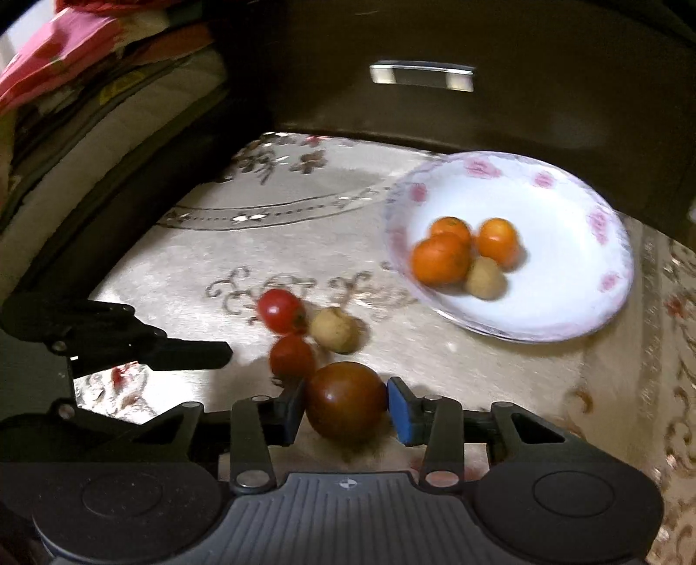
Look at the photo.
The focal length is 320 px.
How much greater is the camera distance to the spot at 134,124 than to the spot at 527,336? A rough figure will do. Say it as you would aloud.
Twelve centimetres

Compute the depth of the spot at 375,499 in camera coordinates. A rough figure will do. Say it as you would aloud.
Five centimetres

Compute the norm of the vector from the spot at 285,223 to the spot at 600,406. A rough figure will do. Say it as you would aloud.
Twenty-eight centimetres

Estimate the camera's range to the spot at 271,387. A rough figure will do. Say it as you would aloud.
Nineteen centimetres

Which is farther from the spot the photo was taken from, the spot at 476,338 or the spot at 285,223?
The spot at 285,223

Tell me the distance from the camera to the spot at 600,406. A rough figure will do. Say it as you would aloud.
Fourteen centimetres

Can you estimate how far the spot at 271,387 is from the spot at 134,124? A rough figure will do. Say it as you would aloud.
Thirty-four centimetres

